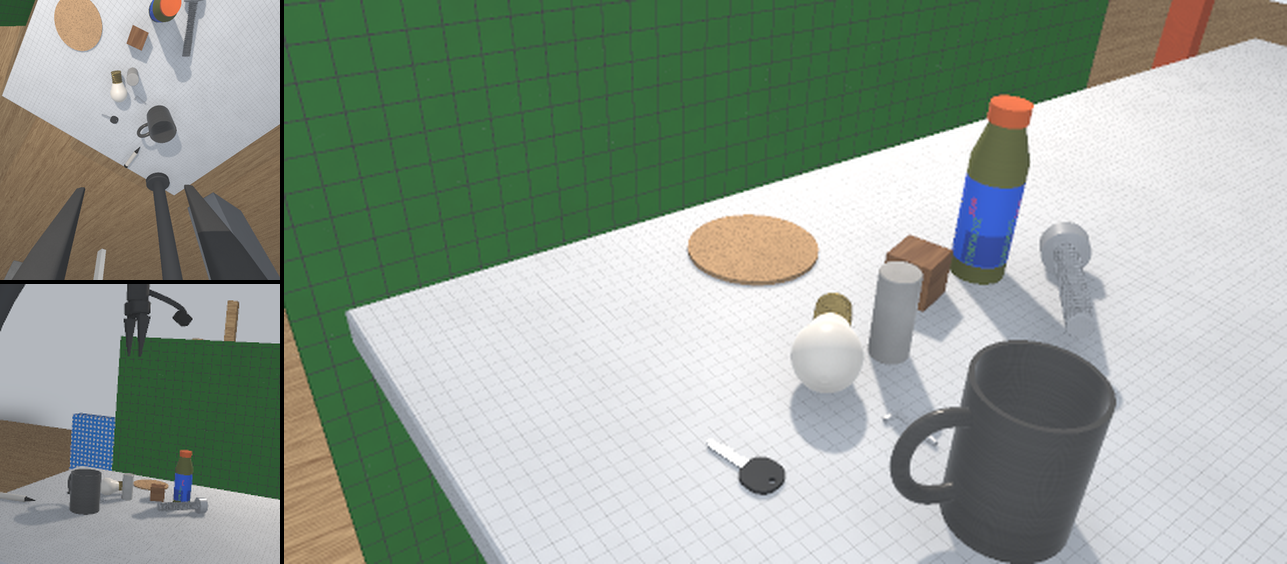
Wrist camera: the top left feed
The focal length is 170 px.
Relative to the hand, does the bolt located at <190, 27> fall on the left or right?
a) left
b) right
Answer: b
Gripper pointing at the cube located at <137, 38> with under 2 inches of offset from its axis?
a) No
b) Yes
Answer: a
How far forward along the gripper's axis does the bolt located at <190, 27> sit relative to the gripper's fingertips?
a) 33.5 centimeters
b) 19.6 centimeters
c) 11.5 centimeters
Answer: a
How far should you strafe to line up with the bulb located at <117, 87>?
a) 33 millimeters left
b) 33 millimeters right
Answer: a
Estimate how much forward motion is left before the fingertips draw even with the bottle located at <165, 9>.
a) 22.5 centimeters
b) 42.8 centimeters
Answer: a
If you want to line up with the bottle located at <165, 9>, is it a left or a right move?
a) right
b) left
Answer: a
